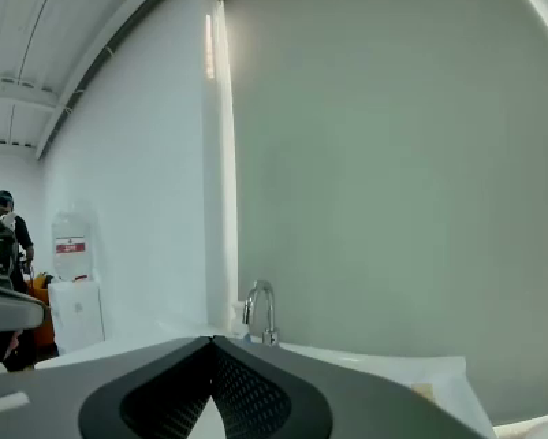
- Tell me the distance from the viewpoint to the spot at pixel (155, 198). (in millimeters)
- Around 768mm.
- Say how far the spot at pixel (269, 151) is from the spot at pixel (353, 107). (in millimeters)
- My estimate is 323mm.
- I'd like the distance from the camera to the spot at pixel (269, 151). (in millimeters)
- It's 768mm away.
- the spot at pixel (353, 107) further from lens than the spot at pixel (133, 151)
- No
- Tell me the distance from the viewpoint to the spot at pixel (230, 255). (in millimeters)
- Roughly 782mm.
- Between the spot at pixel (230, 255) and the spot at pixel (324, 276), how far is it? (in millimeters)
- Around 355mm.
